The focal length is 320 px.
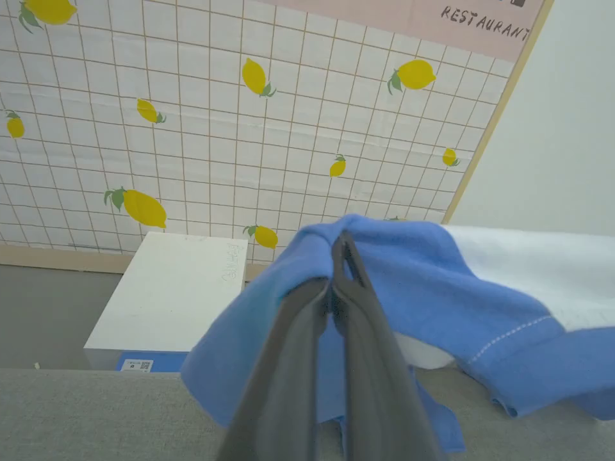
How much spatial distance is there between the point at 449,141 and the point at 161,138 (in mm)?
569

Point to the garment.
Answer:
[549, 288]

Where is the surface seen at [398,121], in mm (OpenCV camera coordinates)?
(176, -213, 604)

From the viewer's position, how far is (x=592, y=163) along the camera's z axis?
87.0 cm

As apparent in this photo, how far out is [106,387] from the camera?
0.26 metres

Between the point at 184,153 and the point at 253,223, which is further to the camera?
the point at 253,223

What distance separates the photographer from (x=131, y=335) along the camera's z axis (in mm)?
523

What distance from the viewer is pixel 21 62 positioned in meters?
0.49

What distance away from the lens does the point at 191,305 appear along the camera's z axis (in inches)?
23.14

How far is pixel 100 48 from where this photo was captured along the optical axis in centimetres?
49.2

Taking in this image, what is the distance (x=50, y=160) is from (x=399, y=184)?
0.70 m

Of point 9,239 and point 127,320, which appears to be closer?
point 127,320

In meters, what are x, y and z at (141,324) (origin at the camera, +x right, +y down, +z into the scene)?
(-0.280, 0.159, 0.540)

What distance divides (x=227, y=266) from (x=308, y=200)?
0.22 meters

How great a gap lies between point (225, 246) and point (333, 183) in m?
0.28

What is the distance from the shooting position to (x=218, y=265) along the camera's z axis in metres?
0.68

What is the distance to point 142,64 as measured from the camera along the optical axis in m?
0.51

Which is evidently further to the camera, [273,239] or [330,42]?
[273,239]
